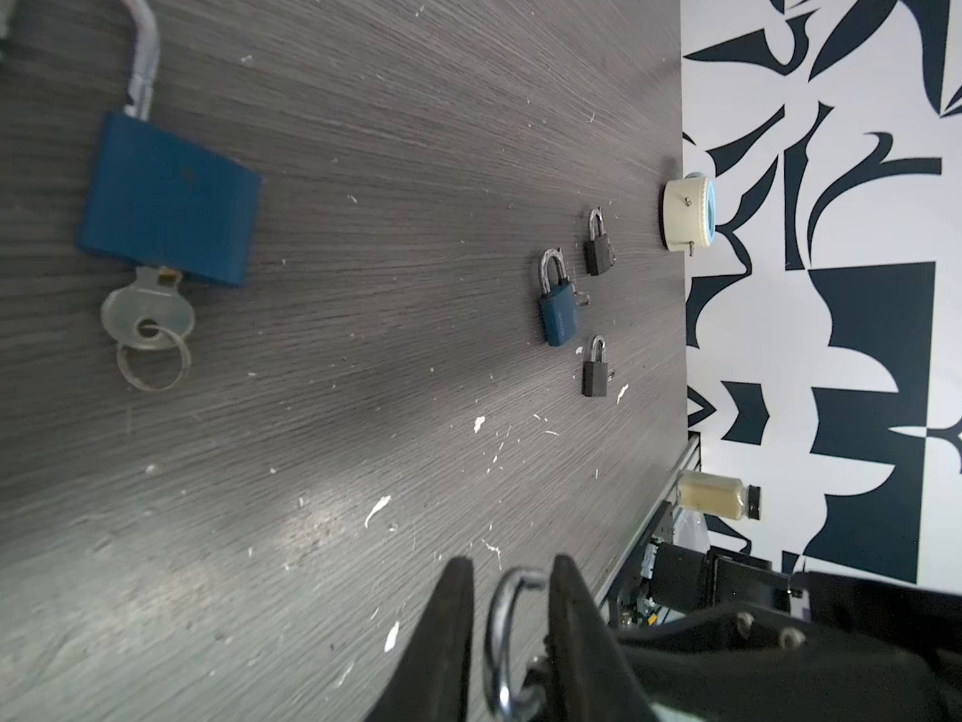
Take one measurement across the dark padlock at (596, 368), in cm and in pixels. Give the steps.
Physical size ≈ 5.2 cm
Opposite edges: (596, 396), (598, 336)
Size in pixels = √((598 - 596)² + (396 - 336)²) = 60 px
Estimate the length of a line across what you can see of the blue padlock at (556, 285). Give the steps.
Physical size ≈ 6.6 cm
Opposite edges: (554, 249), (560, 345)
Size in pixels = √((560 - 554)² + (345 - 249)²) = 96 px
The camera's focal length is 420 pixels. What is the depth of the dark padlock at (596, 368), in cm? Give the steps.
Distance = focal length · physical size / size in pixels = 420 · 5.2 / 60 = 36.4 cm
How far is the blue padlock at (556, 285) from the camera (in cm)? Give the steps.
Distance = focal length · physical size / size in pixels = 420 · 6.6 / 96 = 28.9 cm
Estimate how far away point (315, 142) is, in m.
0.16
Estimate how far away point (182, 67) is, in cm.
12.9
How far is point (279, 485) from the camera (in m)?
0.15
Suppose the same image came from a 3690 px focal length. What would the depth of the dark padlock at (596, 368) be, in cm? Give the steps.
Distance = focal length · physical size / size in pixels = 3690 · 5.2 / 60 = 319.8 cm
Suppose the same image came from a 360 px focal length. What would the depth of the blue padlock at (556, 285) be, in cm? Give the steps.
Distance = focal length · physical size / size in pixels = 360 · 6.6 / 96 = 24.8 cm
